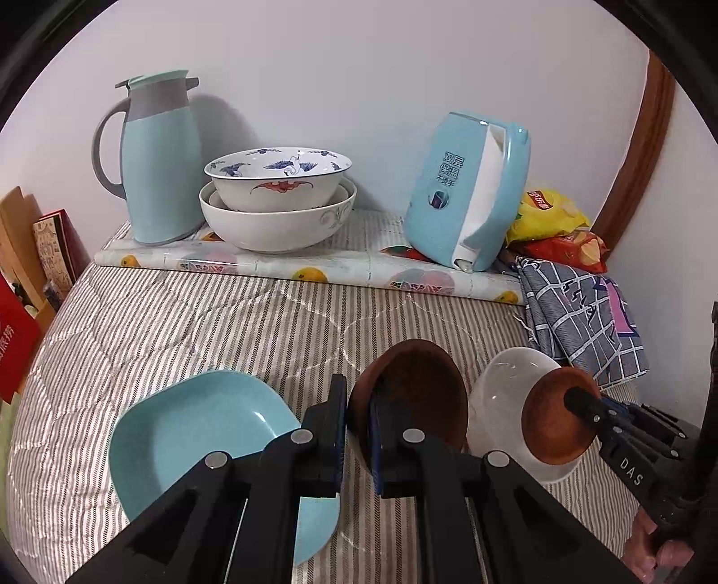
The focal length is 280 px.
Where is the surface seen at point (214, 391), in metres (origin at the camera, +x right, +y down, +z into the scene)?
(-0.103, 0.057, 0.178)

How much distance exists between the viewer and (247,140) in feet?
1.12

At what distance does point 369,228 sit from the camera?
0.40 meters

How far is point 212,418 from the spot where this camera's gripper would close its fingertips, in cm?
12.2

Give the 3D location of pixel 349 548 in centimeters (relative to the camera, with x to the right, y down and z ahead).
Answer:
(-0.4, 16.8, 14.4)

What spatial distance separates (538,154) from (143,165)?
613 millimetres

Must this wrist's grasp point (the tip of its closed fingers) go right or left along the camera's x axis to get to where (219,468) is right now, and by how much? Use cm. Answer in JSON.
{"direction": "left", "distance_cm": 3.6}

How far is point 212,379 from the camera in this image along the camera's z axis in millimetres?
175

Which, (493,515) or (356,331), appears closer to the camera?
(493,515)

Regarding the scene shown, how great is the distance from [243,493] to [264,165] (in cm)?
40.5

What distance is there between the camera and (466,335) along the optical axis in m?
0.29

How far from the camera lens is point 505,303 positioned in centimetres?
32.8

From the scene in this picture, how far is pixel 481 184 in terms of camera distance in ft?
0.85

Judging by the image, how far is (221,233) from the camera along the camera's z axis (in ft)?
0.88

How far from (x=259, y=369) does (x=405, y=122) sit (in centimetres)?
38.8

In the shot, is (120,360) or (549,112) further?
(549,112)

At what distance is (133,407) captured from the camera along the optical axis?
0.14 m

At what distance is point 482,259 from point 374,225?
0.561 ft

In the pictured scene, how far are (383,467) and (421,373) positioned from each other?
0.227 feet

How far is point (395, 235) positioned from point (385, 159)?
12.7 cm

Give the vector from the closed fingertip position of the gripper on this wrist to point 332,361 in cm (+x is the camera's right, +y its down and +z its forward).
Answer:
(-2.0, 1.0, 11.7)

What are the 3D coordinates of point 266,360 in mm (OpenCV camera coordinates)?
(-79, 43, 238)

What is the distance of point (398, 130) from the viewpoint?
0.35m

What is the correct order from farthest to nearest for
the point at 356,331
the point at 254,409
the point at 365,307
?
the point at 365,307
the point at 356,331
the point at 254,409

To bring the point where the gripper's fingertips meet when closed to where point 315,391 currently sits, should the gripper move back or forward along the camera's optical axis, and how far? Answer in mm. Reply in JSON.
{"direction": "forward", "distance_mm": 95}

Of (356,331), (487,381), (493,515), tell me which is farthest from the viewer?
(356,331)

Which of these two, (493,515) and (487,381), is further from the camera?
(487,381)
